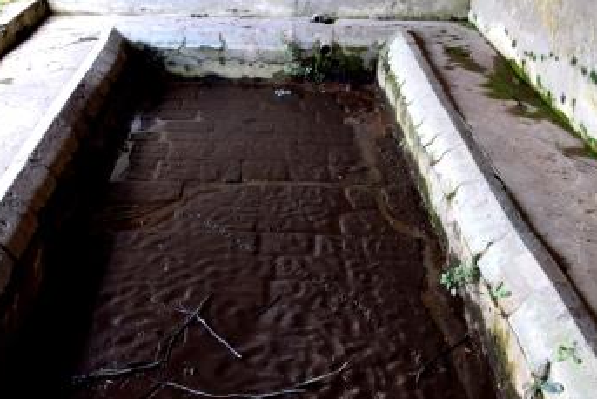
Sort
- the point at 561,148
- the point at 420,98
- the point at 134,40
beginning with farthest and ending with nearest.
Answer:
1. the point at 134,40
2. the point at 420,98
3. the point at 561,148

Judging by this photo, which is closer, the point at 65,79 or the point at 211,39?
the point at 65,79

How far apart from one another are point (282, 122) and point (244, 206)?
2099 millimetres

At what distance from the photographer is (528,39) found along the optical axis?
7778 mm

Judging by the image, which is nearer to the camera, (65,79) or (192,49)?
(65,79)

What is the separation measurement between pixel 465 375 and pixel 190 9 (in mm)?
6780

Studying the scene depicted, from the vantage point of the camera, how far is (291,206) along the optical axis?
634 centimetres

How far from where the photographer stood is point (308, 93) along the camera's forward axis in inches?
361

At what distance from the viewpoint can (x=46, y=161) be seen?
5.60m

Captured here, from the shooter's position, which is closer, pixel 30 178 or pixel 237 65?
pixel 30 178

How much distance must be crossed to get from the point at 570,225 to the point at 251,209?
7.91 ft

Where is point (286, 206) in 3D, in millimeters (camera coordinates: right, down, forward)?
(-99, 57, 6338)

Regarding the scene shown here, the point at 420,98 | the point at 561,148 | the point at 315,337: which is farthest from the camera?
the point at 420,98

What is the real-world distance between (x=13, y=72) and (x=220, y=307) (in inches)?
158

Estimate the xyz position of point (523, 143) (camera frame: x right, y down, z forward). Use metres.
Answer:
(1.67, -0.41, 6.11)

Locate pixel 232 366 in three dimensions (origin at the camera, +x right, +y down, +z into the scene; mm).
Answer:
(-370, 934, 4446)

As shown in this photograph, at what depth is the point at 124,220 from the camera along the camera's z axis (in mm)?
6003

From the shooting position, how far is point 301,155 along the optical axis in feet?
24.1

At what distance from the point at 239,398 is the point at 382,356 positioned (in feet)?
2.97

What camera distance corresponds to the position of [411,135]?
23.4 feet

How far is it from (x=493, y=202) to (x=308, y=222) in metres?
1.57

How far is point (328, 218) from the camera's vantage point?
6192 millimetres

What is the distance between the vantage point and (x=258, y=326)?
4804 mm
